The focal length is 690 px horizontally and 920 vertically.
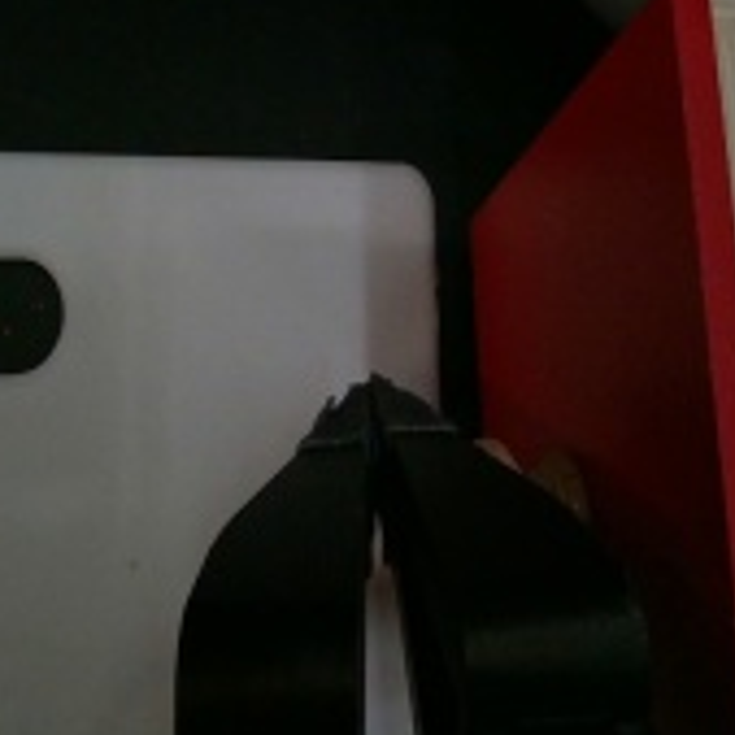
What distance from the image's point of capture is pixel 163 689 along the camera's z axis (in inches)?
6.36

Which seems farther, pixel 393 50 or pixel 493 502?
pixel 393 50

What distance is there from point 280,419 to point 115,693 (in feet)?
0.205

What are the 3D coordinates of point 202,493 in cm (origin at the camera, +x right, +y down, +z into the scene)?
(-4.1, 2.4, 17.0)

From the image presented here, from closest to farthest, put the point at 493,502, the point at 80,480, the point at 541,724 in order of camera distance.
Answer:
the point at 541,724 → the point at 493,502 → the point at 80,480

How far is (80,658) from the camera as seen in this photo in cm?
15.9

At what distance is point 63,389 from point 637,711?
0.464 feet

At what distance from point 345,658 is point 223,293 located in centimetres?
11.8

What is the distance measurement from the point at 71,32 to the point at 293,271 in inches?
3.11

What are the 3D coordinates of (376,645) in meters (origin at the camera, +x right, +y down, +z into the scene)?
(0.002, 0.052, 0.172)

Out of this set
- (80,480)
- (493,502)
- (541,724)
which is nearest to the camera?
(541,724)

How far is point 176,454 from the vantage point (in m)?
0.170

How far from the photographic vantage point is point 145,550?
0.165 m

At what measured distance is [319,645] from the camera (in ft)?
0.238

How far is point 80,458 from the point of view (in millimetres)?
165

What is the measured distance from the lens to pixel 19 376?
0.541 ft

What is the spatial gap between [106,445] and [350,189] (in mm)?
83

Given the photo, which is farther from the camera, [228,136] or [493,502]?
[228,136]

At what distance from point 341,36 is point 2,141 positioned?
0.315 ft

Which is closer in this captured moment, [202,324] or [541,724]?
[541,724]

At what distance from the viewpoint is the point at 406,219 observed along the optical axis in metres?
0.192

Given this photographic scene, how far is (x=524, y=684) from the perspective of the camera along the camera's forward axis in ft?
0.238

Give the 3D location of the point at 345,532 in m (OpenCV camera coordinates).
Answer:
(-0.003, 0.016, 0.089)
